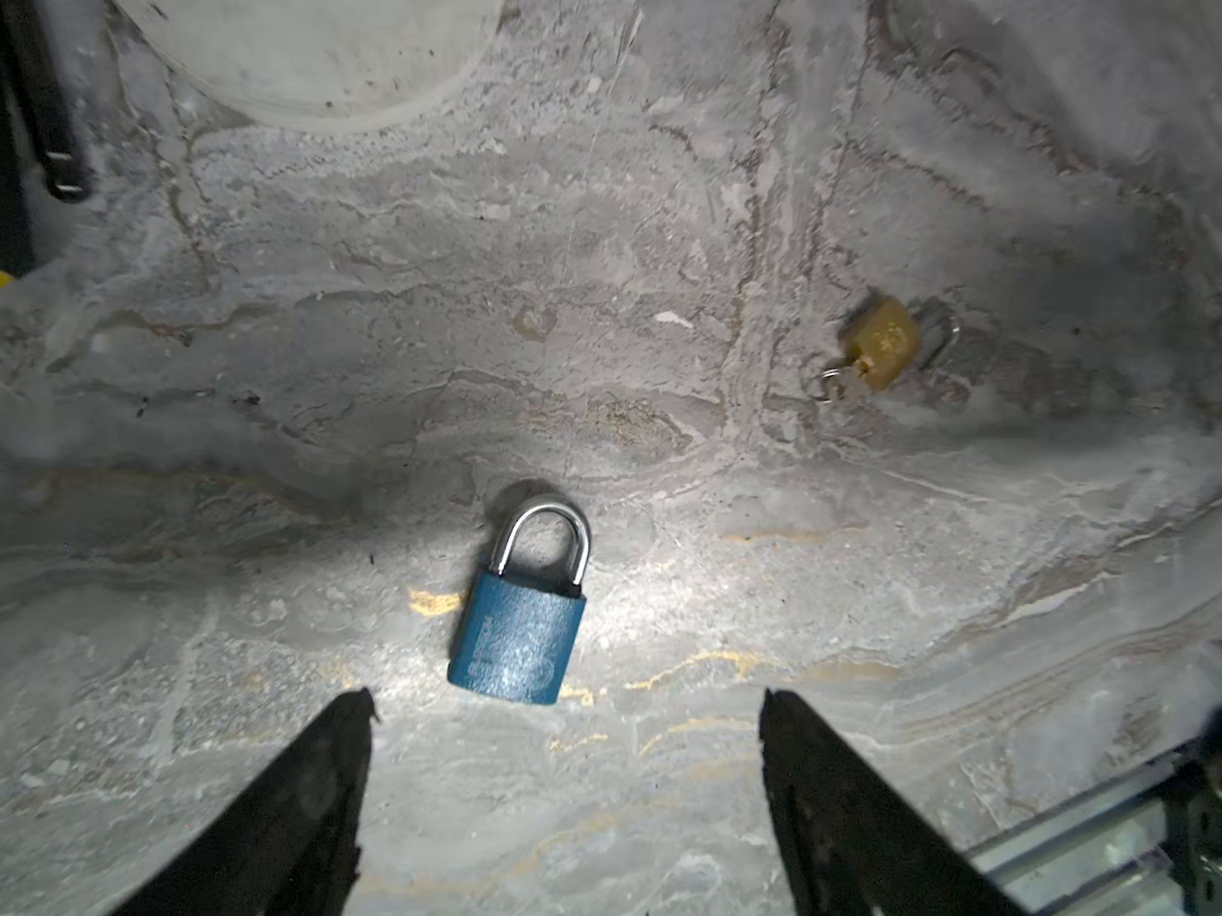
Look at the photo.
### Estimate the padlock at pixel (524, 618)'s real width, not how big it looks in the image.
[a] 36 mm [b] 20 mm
a

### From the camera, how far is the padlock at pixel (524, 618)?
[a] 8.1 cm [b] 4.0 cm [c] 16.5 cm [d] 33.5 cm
c

